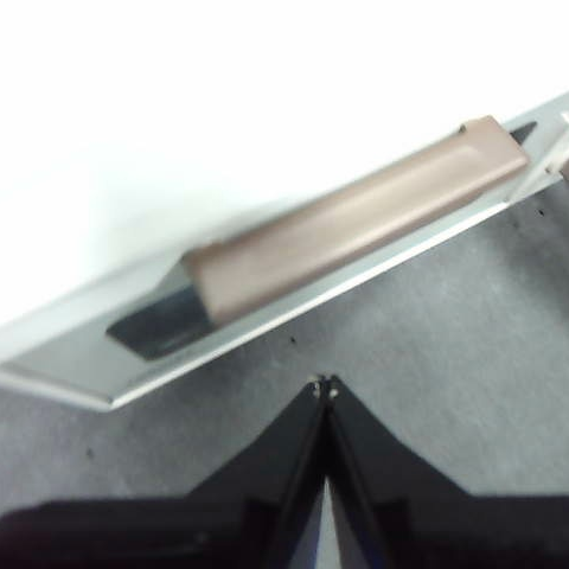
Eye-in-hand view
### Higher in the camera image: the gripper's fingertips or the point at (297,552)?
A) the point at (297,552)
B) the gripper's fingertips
B

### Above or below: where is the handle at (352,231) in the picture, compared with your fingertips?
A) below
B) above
B

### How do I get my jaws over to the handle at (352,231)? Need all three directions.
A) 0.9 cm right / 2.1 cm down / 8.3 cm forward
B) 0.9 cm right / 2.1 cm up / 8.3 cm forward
B

